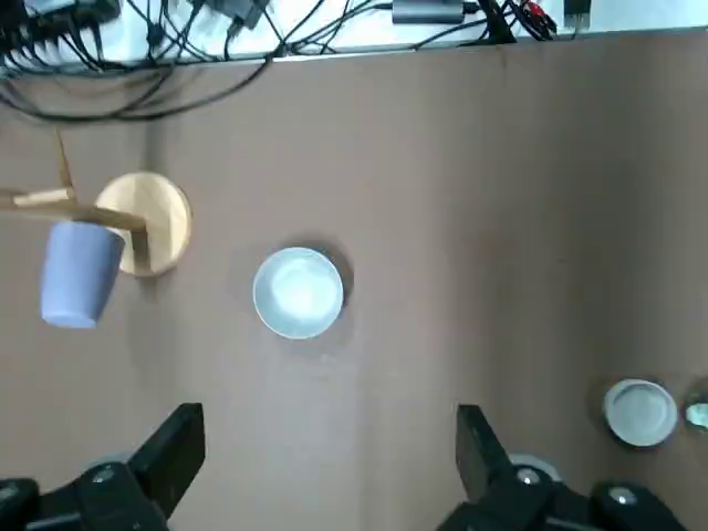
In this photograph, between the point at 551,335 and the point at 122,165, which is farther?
the point at 122,165

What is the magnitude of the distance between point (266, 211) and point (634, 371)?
0.548 metres

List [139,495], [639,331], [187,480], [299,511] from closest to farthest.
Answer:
[139,495], [187,480], [639,331], [299,511]

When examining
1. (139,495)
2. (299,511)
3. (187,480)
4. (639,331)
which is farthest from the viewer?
(299,511)

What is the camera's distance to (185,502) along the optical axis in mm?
623

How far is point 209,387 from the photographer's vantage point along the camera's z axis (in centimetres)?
61.9

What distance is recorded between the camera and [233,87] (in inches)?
24.19

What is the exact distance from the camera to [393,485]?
1.958 feet

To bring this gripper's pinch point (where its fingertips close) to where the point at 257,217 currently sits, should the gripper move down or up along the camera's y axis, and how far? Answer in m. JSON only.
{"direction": "up", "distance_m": 0.128}

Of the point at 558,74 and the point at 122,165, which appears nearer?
the point at 558,74

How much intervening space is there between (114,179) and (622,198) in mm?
717

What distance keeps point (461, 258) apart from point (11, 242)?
670 millimetres

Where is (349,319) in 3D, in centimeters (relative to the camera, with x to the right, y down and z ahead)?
(-1.0, 6.6, 60.1)

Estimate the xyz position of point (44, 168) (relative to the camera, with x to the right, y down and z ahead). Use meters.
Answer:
(-0.468, -0.155, 0.640)

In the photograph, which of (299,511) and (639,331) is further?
(299,511)

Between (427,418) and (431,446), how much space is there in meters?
0.039

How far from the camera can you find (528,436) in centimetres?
58.1

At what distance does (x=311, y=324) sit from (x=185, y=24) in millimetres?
472

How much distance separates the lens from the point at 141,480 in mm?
103

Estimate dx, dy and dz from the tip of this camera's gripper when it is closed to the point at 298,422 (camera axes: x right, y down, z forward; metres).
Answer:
(-0.074, 0.163, 0.452)

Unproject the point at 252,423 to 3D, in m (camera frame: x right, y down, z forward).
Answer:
(-0.148, 0.217, 0.614)

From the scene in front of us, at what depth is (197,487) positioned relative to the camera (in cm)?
62.1

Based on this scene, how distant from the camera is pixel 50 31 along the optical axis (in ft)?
2.038

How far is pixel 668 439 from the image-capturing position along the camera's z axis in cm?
56.6

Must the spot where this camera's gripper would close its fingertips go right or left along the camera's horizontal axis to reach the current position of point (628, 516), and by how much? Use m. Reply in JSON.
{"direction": "right", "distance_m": 0.061}

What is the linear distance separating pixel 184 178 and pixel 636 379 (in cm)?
68.1

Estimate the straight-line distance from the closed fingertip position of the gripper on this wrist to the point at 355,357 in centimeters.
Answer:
45.0
